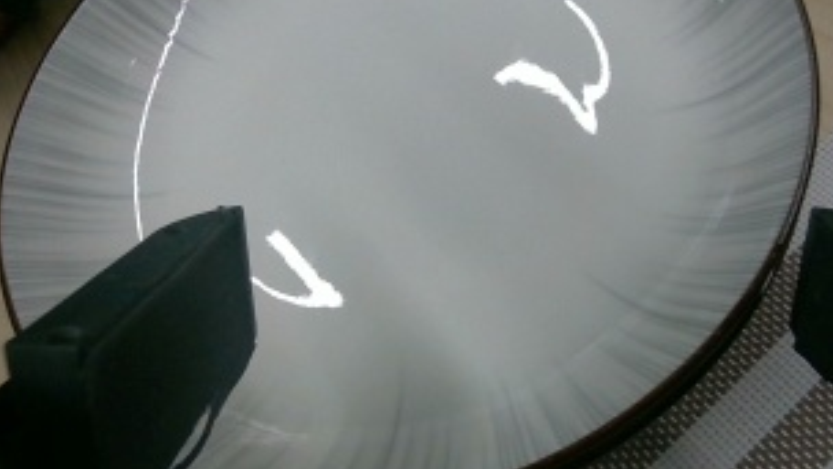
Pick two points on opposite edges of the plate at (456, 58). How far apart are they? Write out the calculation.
Actual span ≈ 18.9 cm
Edge pixels: (4, 185), (801, 185)
Span in the image = 801 − 4 = 797 px
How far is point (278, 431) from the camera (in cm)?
13.8
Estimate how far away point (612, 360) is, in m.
0.134
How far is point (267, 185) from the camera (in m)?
0.174
